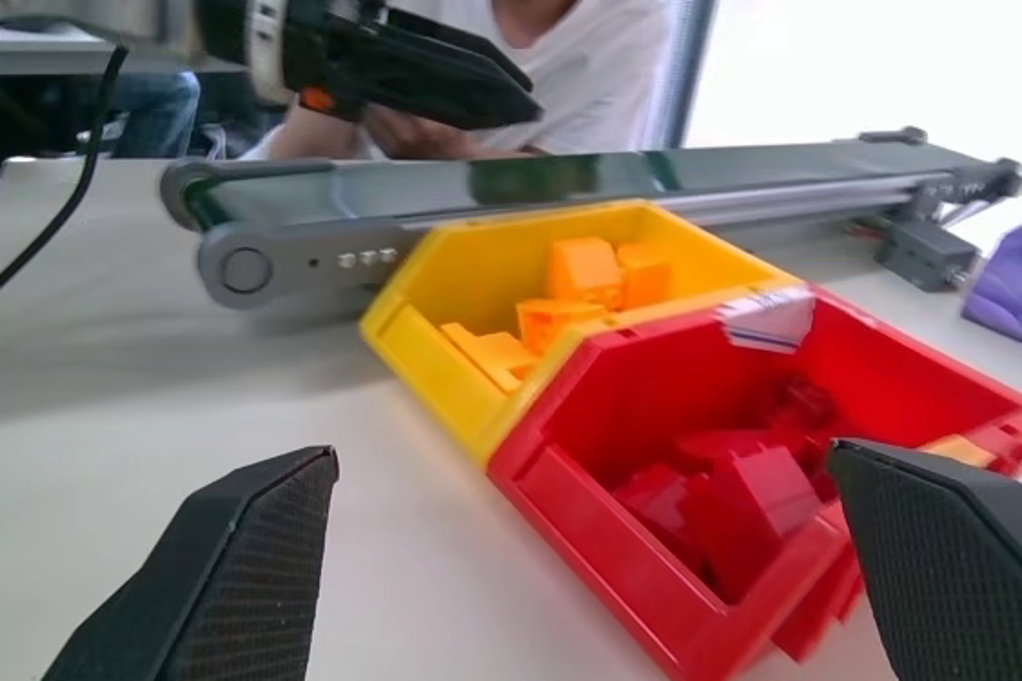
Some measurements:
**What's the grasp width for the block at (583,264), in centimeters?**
That'd be about 3.9 cm.

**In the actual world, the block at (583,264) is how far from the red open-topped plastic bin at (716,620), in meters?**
It comes to 0.217 m.

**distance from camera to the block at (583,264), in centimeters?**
That's 37.3 cm.

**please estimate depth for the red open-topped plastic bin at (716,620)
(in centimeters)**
Roughly 20.9 cm from the viewpoint.

